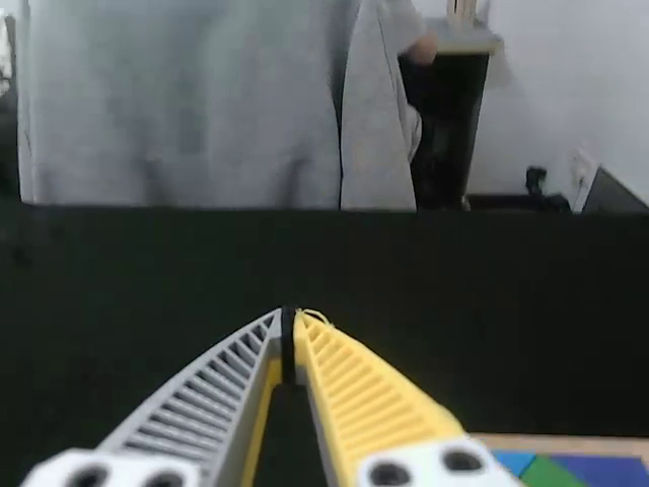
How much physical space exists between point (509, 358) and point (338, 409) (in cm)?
27.8

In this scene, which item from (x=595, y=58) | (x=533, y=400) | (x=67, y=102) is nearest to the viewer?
(x=533, y=400)

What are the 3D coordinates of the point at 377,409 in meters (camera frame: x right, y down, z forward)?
(0.012, 0.033, 0.089)

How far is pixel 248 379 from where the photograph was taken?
10.1 centimetres

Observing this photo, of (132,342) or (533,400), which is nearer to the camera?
(533,400)

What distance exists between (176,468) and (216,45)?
0.559 metres

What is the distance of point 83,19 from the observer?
51.8 centimetres

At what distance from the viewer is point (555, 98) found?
5.300 ft

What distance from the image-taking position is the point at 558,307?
0.369 m

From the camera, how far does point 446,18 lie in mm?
1730

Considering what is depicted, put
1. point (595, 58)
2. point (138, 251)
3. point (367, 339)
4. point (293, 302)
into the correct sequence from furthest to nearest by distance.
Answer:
1. point (595, 58)
2. point (138, 251)
3. point (293, 302)
4. point (367, 339)

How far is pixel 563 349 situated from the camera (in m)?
0.332

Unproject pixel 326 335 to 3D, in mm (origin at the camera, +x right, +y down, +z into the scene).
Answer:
(3, 24, 115)

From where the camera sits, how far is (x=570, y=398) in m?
0.296

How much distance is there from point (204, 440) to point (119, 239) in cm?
46.2

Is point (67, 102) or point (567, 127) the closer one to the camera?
point (67, 102)

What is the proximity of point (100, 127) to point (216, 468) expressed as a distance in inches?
22.59

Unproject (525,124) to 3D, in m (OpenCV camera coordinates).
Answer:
(0.799, -0.431, 1.746)

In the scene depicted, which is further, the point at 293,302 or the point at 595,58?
the point at 595,58

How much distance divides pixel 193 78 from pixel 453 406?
47.3 cm

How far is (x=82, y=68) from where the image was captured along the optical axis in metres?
0.539

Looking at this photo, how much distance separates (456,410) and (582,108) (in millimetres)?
1558

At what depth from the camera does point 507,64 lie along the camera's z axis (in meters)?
1.667
